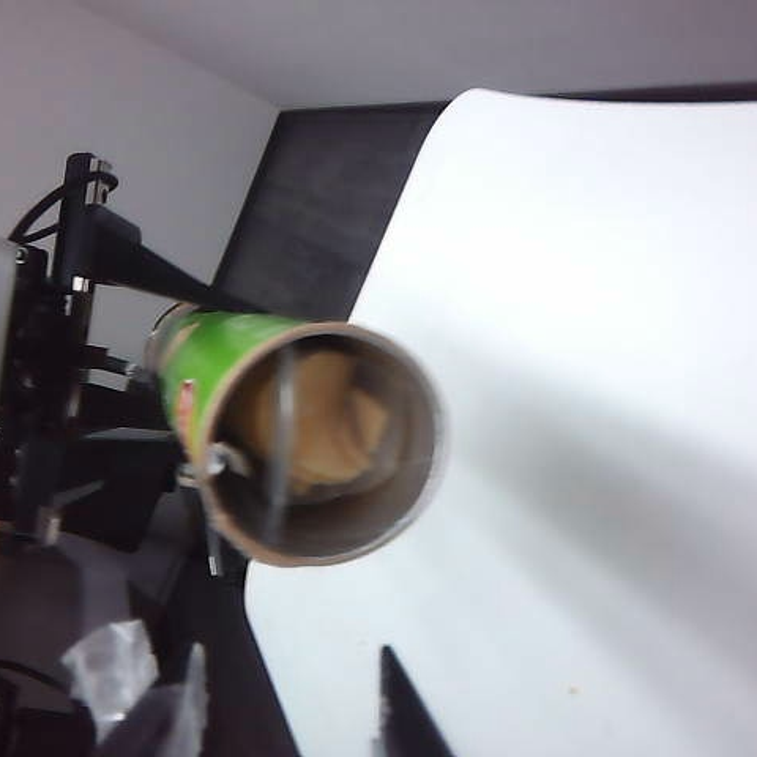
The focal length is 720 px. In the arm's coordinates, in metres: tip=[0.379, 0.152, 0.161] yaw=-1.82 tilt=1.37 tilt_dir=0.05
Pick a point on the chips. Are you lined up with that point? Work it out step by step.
Chips: at (320, 418)
Spot straight below the gripper: right of the image
Offset right in the image ≈ -0.066 m
Offset up in the image ≈ 0.092 m
Image right, in the arm's axes = (cos(yaw), sin(yaw)) = (cos(-1.82), sin(-1.82)) = (-0.247, -0.969)
Image up, in the arm's axes = (-sin(yaw), cos(yaw)) = (0.969, -0.247)
Move = offset right × image right + offset up × image up = -0.066 × (-0.247, -0.969) + 0.092 × (0.969, -0.247) = (0.105, 0.041) m
Target = tip + move = (0.379, 0.152) + (0.105, 0.041) = (0.484, 0.193) m
Length of the move = √(0.105² + 0.041²) = 0.113 m
Lined up (within 0.02 m)? 0.113 ≥ 0.02, so no
